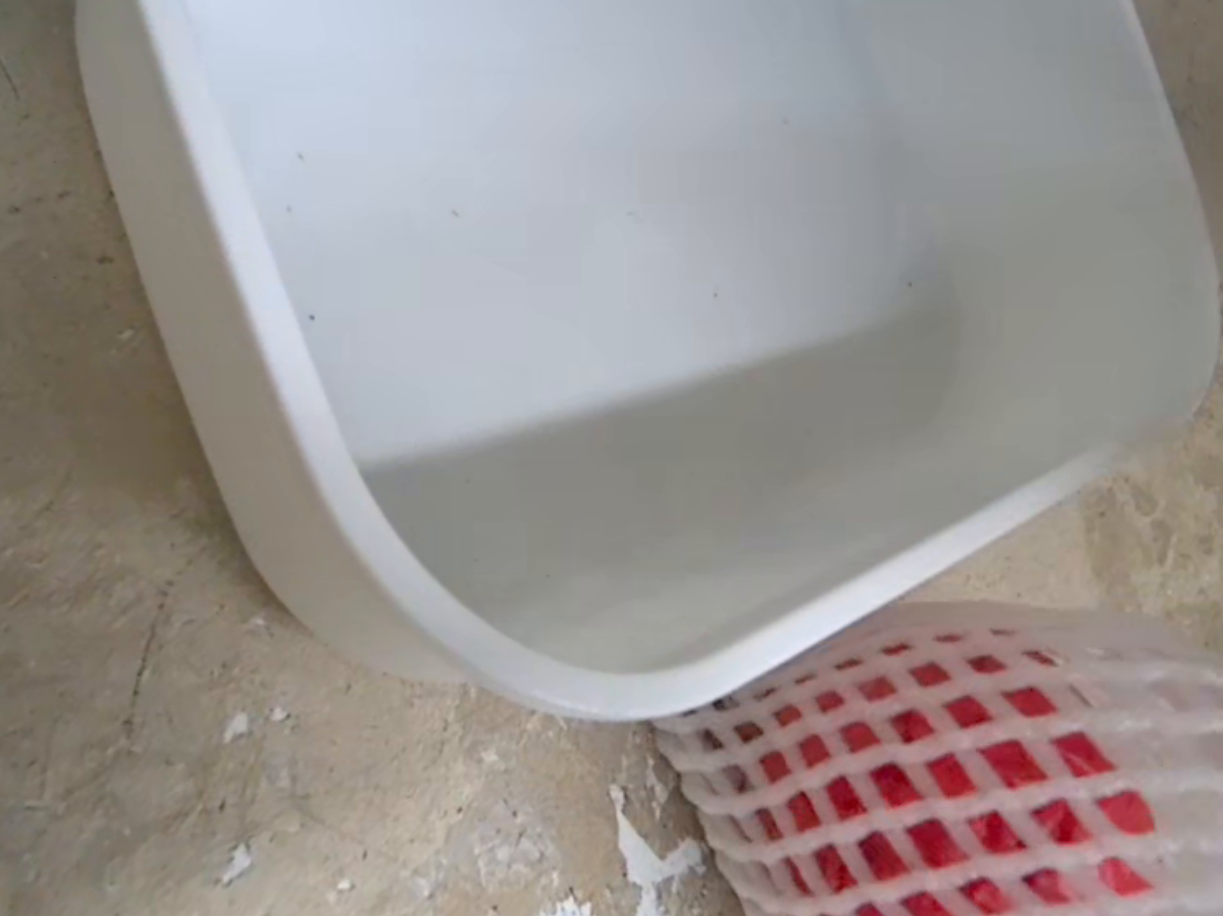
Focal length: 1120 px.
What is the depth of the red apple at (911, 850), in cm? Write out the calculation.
Physical size ≈ 6.3 cm
Endpoints: (769, 905), (1117, 771)
Size in the image = √((1117 - 769)² + (905 - 771)²) = 373 px
Distance = focal length · physical size / size in the image = 1120 · 6.3 / 373 = 18.9 cm
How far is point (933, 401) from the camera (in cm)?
29.8
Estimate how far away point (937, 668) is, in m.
0.19
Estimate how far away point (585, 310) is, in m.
0.24
